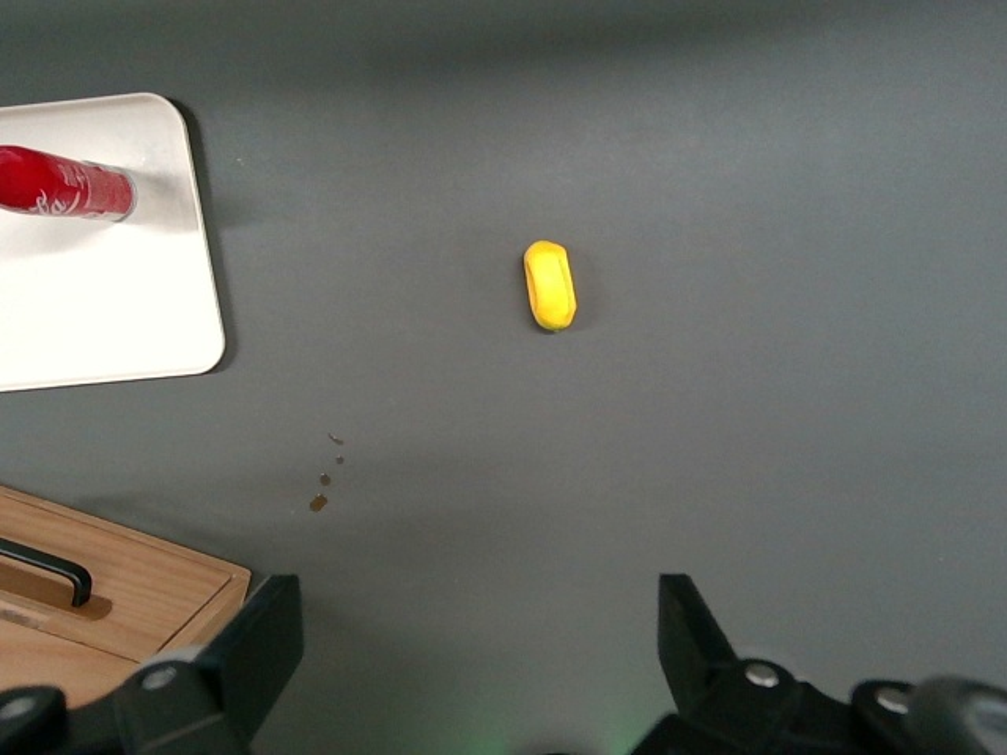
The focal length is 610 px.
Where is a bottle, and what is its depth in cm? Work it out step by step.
Position in the image: (40, 181)
Edge pixels: (64, 215), (68, 160)
Span in the image = √((68 − 64)² + (215 − 160)²) = 55 px
True span ≈ 4.6 cm
Distance from the camera = focal length × true span ÷ span in the image = 610 × 4.6 ÷ 55 = 51.0 cm
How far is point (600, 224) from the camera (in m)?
0.578
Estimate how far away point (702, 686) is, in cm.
10.3
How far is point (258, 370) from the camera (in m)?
0.612
